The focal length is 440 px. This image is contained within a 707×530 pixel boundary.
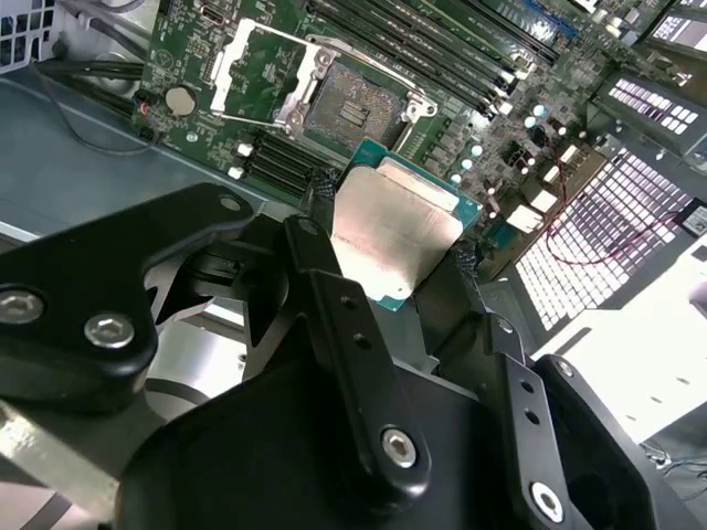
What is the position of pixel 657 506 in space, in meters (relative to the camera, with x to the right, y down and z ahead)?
(0.056, 0.044, 0.079)

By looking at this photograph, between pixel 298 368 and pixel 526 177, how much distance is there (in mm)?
313

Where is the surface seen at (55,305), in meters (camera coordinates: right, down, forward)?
(-0.042, 0.006, 0.062)

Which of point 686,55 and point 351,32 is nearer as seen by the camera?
point 686,55

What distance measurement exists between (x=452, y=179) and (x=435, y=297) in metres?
0.212

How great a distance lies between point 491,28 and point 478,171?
100mm

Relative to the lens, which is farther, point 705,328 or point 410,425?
point 705,328

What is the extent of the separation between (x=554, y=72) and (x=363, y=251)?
0.780 feet

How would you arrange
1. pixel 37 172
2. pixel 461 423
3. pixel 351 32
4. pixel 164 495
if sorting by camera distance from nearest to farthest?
pixel 164 495 < pixel 461 423 < pixel 37 172 < pixel 351 32

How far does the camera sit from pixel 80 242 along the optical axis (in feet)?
0.245

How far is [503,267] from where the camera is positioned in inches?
13.99

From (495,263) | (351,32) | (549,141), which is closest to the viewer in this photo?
(351,32)

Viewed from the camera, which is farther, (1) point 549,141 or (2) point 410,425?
(1) point 549,141

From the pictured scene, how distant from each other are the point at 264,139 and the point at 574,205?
229 millimetres

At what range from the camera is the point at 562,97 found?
1.004ft

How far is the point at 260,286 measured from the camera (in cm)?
11.1

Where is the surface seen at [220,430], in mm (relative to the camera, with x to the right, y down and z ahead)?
(-18, 23, 60)

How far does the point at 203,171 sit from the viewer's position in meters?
0.336

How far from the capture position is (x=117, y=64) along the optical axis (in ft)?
1.014

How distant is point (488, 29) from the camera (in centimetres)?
28.0

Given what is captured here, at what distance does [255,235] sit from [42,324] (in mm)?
54

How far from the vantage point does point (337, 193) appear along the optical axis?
0.139m

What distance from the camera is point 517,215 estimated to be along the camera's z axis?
1.081ft
